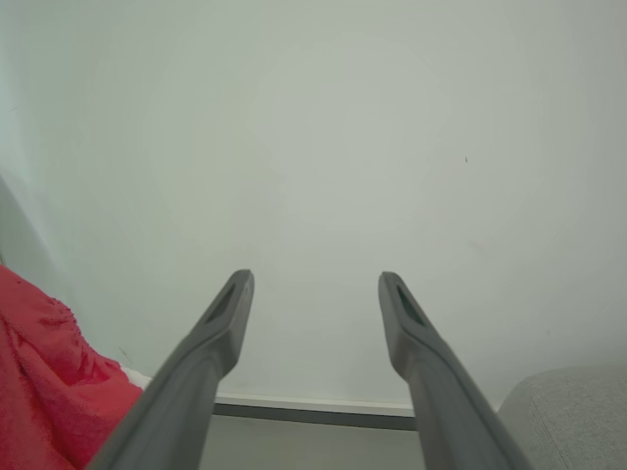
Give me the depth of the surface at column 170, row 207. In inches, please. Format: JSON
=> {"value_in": 28.3}
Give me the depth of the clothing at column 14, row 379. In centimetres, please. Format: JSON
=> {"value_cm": 19.4}
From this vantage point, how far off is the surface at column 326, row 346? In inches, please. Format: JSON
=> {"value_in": 27.6}
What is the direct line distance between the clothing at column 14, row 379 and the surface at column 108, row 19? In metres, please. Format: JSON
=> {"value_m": 0.722}
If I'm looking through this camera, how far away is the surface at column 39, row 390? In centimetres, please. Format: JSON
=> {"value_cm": 19.5}
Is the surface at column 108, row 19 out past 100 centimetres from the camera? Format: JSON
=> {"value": false}
